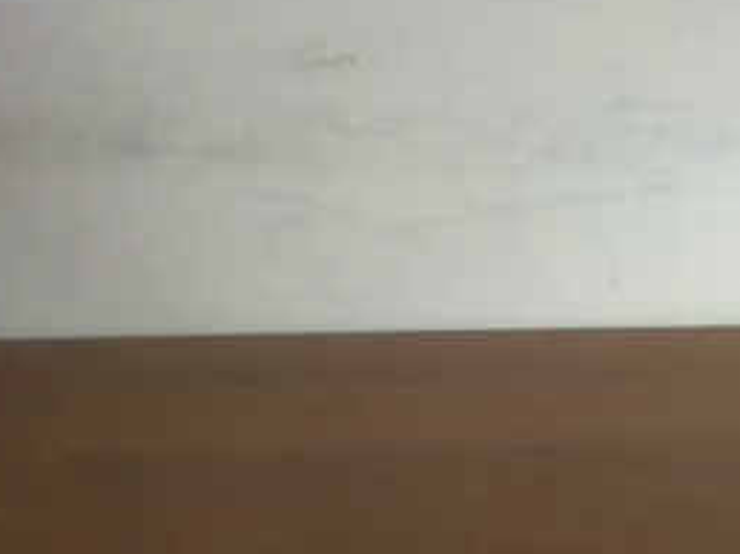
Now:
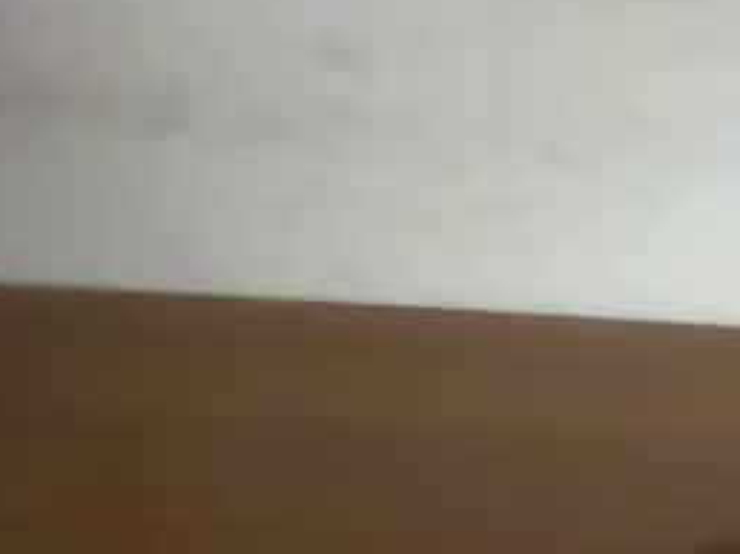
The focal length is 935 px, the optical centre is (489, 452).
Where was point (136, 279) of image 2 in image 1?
[112, 327]
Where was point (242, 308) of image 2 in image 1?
[228, 347]
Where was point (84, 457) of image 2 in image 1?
[43, 506]
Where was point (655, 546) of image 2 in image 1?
out of view
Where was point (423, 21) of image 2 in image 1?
[402, 12]
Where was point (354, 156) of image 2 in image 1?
[339, 168]
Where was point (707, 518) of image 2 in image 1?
out of view
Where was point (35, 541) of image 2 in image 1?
out of view
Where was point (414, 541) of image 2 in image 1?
out of view
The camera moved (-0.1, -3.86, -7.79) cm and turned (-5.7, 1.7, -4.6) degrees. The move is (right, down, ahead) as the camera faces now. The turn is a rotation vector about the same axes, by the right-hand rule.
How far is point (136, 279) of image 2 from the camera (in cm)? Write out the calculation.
Same point in image 1: (112, 327)
Lens distortion: small
With the camera's turn undone = (112, 327) rotated by (5.7, -1.7, 4.6) degrees = (87, 196)
Disparity in y = 196 - 279 = -83 px
Pixels from centre = 196 - 452 = -256 px
Depth = (focal length × move down - pixels from centre × move ahead) / disparity = (935 × (-3.86) - (-256) × (-7.79)) / (-83) = (-3609.1 - 1994.24) / (-83) = -5603.34 / (-83) = 67.5 cm
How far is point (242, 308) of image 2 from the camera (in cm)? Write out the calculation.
Same point in image 1: (228, 347)
Lens distortion: small
With the camera's turn undone = (228, 347) rotated by (5.7, -1.7, 4.6) degrees = (206, 228)
Disparity in y = 228 - 308 = -80 px
Pixels from centre = 228 - 452 = -224 px
Depth = (focal length × move down - pixels from centre × move ahead) / disparity = (935 × (-3.86) - (-224) × (-7.79)) / (-80) = (-3609.1 - 1744.96) / (-80) = -5354.06 / (-80) = 66.9 cm
